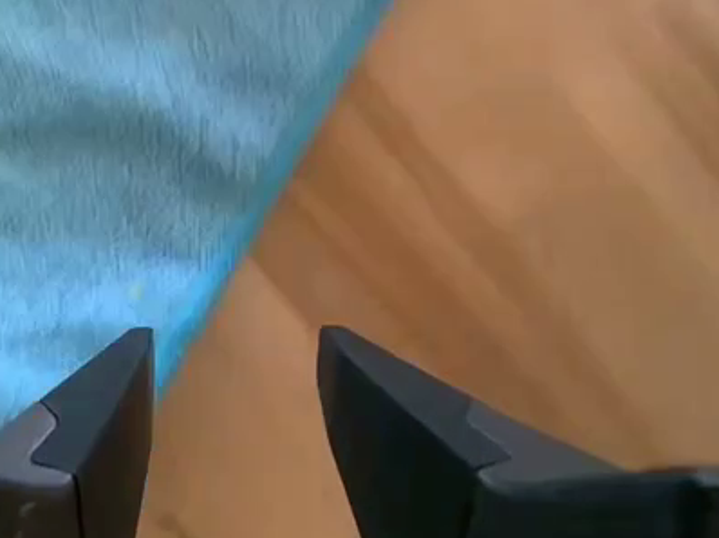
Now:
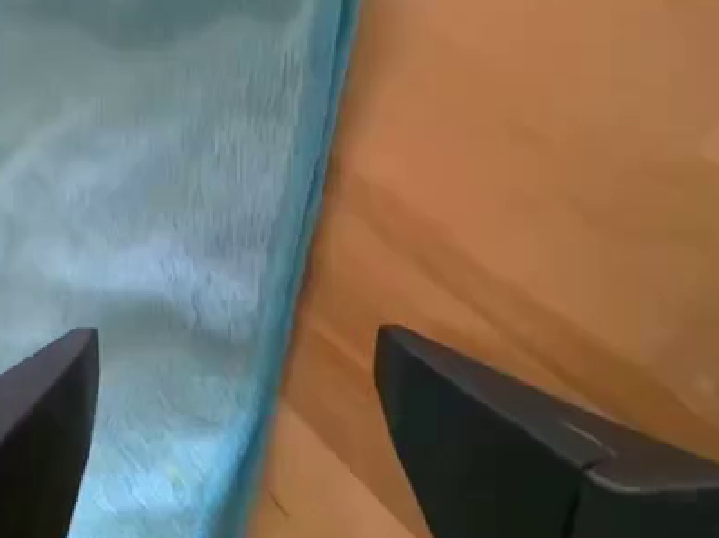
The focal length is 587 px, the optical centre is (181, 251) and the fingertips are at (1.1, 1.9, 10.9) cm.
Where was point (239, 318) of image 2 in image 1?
[248, 160]
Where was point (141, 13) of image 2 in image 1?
out of view
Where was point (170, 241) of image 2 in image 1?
[178, 54]
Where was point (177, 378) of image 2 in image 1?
[153, 201]
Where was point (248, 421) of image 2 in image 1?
[227, 263]
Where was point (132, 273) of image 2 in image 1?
[124, 75]
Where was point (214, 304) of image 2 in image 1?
[223, 138]
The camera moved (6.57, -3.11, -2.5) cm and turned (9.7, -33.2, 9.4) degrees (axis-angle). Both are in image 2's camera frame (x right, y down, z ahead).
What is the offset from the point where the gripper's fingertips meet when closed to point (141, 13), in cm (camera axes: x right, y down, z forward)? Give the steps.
Same point in image 1: out of view, so can't triangulate
Depth ≈ 17.6 cm
Right of the camera = (x - centre x) * depth / focal length = (141 - 181) * 17.6 / 587 = -1.2 cm
Down from the camera = (y - centre y) * depth / focal length = (13 - 251) * 17.6 / 587 = -7.1 cm
Offset = (right, down, depth) - fingertips = (-1.2, -7.1, 17.6) - (1.1, 1.9, 10.9) = (-2.3, -9.0, 6.7) cm
Between the fingers? no
